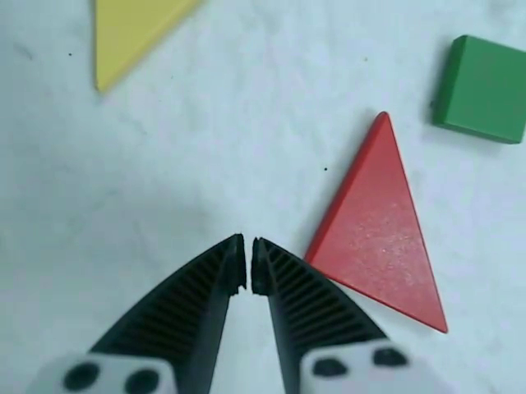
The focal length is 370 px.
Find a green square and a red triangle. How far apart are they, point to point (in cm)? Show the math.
Green square: pixel (485, 88), depth ≈ 13.6 cm
Red triangle: pixel (381, 238), depth ≈ 14.2 cm
Offset across the image ≈ 6.6 cm
Depth offset = 14.2 − 13.6 = 0.6 cm
Total distance = √(offset across the image² + depth offset²) = √(6.6² + 0.6²) = 6.6 cm
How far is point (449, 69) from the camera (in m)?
0.140
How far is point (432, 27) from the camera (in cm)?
14.1
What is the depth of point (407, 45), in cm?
14.1
